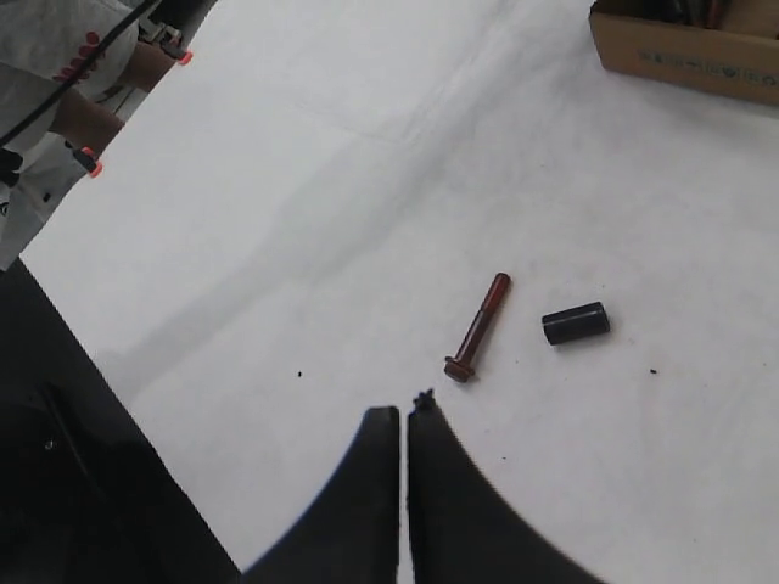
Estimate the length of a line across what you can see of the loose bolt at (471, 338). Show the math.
Real span ~ 7.5 cm
Edge pixels: (454, 380), (498, 273)
Span in pixels = sqrt((498 - 454)**2 + (380 - 273)**2) = 116 px
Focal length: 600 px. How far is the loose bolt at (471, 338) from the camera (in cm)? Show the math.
Distance from the camera = focal length * real span / span in pixels = 600 * 7.5 / 116 = 38.8 cm
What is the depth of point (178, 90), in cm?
71.0
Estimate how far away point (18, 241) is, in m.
2.258
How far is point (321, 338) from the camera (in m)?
0.446
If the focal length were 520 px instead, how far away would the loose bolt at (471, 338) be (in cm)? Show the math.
Distance from the camera = focal length * real span / span in pixels = 520 * 7.5 / 116 = 33.6 cm
